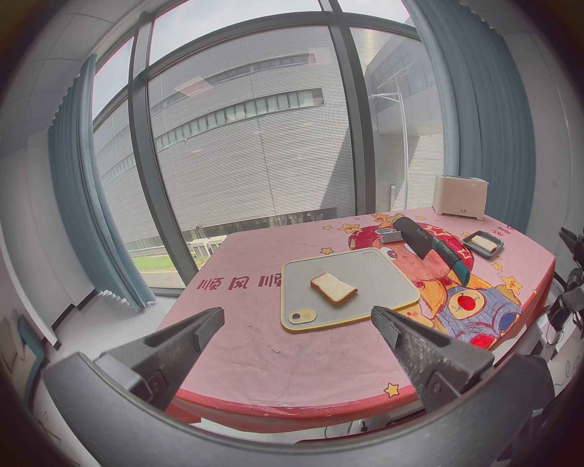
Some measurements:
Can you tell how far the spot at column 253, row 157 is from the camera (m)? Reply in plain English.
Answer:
It's roughly 0.919 m from the lens.
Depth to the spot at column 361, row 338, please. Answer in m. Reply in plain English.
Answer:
Its depth is about 0.197 m.
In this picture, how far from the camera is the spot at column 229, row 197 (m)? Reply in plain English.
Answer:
It's roughly 1.037 m from the lens.
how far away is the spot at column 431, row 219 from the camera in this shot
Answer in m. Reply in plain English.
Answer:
Its depth is about 0.500 m.
